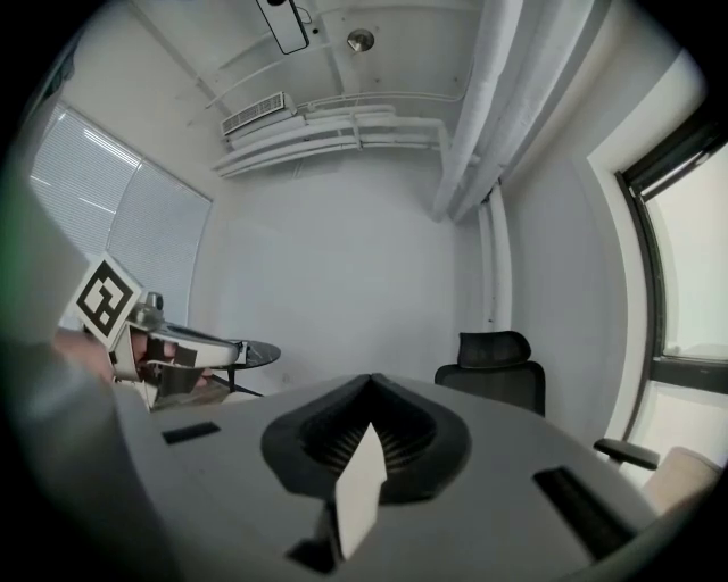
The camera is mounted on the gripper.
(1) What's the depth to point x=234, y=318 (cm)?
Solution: 172.7 centimetres
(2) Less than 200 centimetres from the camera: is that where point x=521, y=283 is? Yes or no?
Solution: Yes
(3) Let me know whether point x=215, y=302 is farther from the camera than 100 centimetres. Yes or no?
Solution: Yes
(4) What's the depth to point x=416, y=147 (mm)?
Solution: 1410 millimetres
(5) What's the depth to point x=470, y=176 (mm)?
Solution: 1057 millimetres
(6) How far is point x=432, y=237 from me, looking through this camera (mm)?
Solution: 1527 millimetres
